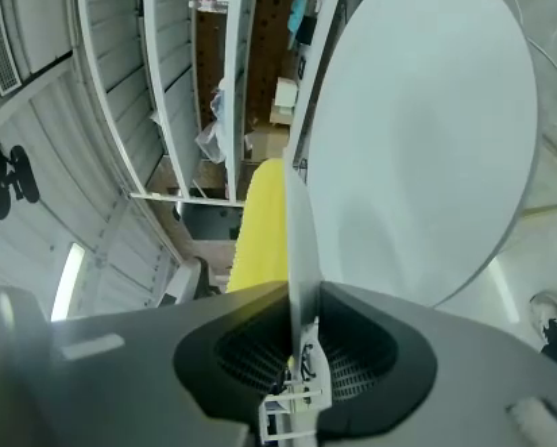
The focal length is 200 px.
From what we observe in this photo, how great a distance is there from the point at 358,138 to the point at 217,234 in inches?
103.07

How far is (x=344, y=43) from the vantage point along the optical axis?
25.8 centimetres

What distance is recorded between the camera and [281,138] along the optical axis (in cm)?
123.0

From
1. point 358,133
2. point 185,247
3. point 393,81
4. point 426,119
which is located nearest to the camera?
point 426,119

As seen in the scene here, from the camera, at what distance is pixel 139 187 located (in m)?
1.57

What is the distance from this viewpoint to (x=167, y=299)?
20.4 centimetres

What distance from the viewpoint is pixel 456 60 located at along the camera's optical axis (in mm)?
79

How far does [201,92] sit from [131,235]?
8.969ft

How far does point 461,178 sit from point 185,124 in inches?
66.88

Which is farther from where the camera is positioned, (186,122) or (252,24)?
(186,122)

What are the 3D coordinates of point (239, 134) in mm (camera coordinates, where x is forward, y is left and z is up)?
(1521, 327, 693)

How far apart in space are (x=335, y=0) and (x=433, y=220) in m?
0.98

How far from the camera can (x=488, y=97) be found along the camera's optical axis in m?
0.07

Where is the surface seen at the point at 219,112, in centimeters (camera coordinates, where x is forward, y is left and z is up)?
(105.5, 35.9, 61.6)

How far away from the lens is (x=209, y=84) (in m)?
1.38

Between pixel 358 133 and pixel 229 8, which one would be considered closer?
pixel 358 133

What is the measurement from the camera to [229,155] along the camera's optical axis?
50.78 inches
